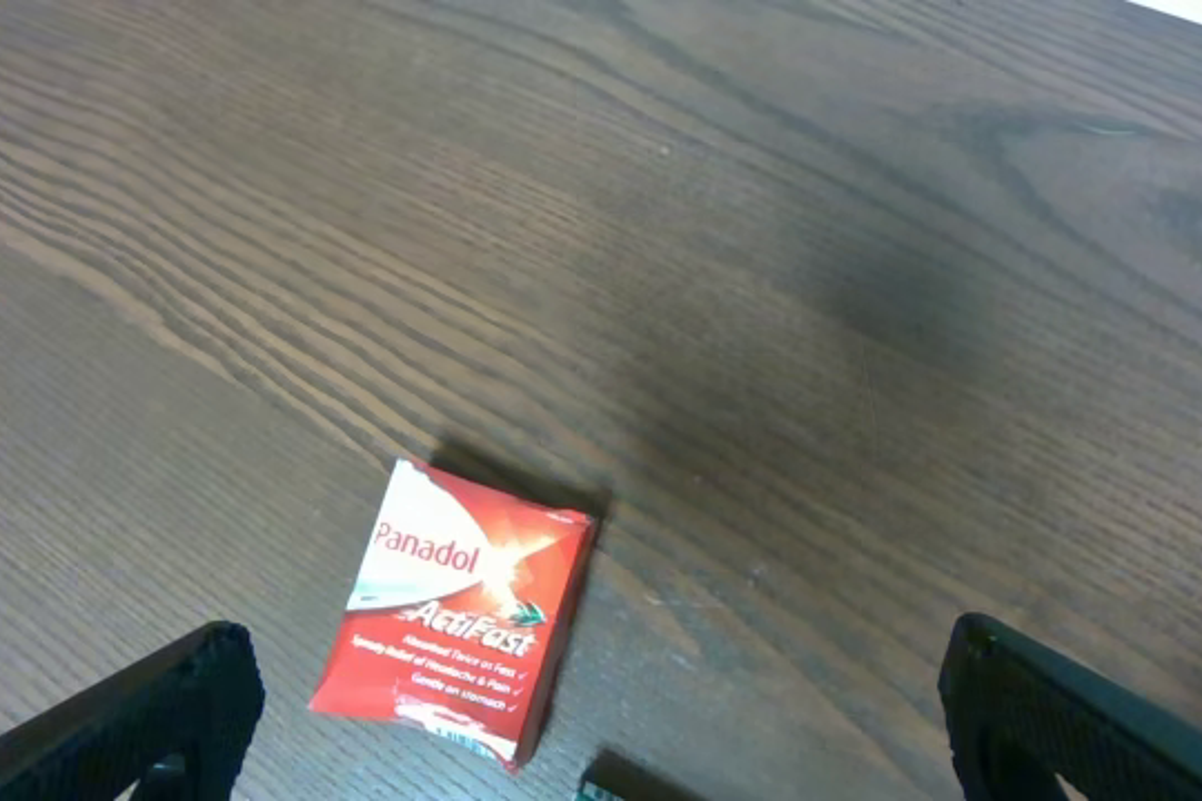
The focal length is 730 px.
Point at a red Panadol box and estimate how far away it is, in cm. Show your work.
Pixel: (446, 655)
Endpoints: (421, 727), (494, 491)
Size in the image = √((494 - 421)² + (727 - 491)²) = 247 px
Actual size ≈ 7.7 cm
Distance from the camera = focal length · actual size / size in the image = 730 · 7.7 / 247 = 22.8 cm
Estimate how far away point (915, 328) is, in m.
0.287
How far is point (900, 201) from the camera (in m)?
0.306
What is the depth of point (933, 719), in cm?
24.3
